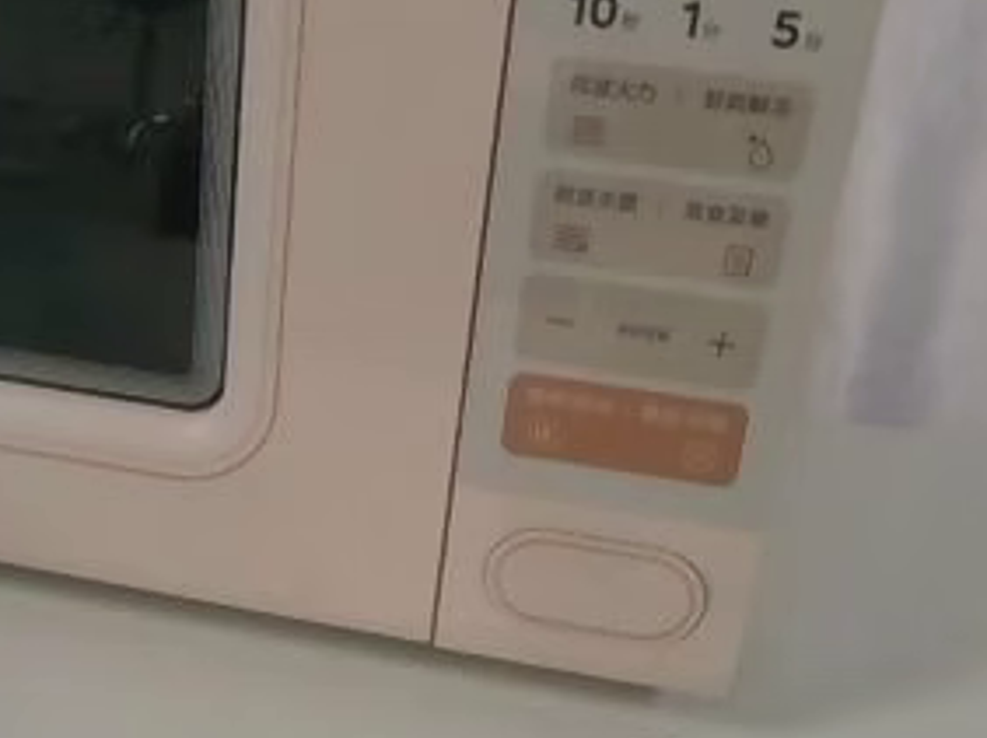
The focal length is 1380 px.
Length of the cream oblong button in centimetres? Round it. approximately 6 cm
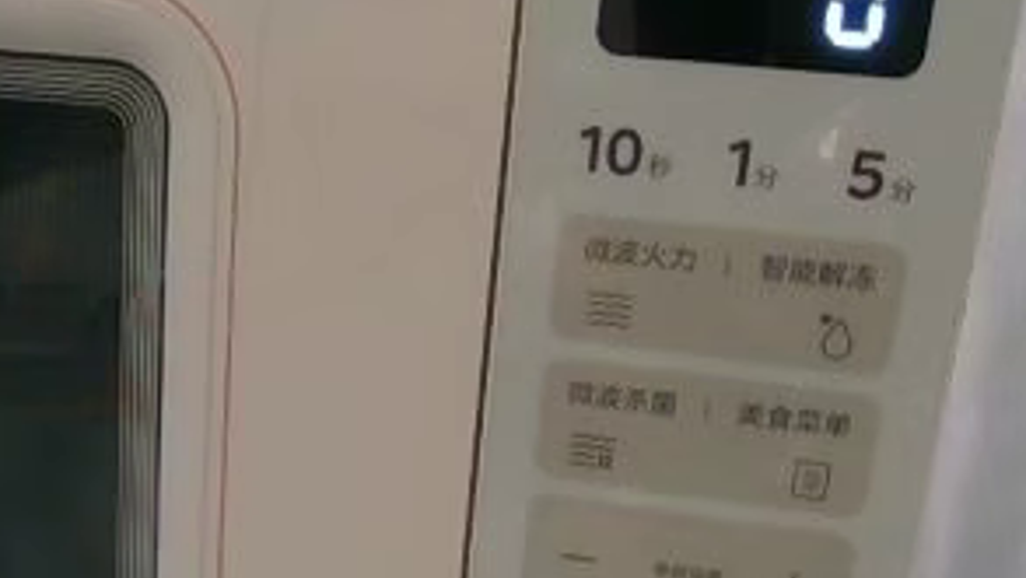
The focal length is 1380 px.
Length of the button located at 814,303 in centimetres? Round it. approximately 6 cm
